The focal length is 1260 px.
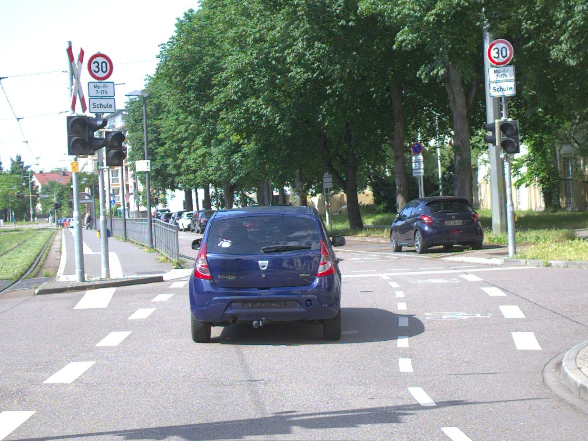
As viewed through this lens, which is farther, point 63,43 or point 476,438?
point 63,43

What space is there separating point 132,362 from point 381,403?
3.37 m

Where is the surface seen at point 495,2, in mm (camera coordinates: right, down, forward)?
(4413, -4748, 27600)

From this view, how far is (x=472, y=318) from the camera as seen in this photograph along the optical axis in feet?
53.6

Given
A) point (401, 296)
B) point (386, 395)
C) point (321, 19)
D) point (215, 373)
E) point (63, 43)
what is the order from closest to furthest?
point (386, 395), point (215, 373), point (401, 296), point (63, 43), point (321, 19)

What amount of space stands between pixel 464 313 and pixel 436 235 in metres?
15.4

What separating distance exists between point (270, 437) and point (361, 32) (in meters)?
31.7

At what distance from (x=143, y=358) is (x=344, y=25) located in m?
27.4

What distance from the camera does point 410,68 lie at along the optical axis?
4284 centimetres

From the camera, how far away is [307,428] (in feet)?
29.1

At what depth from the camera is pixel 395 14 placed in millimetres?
32247

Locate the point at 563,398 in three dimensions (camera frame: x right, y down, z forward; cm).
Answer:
(217, 142, 1018)

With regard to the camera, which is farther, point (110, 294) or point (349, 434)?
point (110, 294)

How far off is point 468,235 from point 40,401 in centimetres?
2312

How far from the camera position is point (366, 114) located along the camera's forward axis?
50462mm

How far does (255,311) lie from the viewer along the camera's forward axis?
13.5 meters

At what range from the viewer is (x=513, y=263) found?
86.9 feet

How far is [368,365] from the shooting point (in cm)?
1224

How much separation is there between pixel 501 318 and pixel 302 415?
738 centimetres

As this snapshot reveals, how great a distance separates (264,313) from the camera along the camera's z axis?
44.6ft

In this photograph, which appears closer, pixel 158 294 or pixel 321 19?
pixel 158 294

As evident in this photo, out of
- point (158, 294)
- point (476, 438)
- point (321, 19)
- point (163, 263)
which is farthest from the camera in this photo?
point (321, 19)

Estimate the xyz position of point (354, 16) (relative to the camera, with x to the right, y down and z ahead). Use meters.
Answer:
(1.82, -6.13, 38.15)
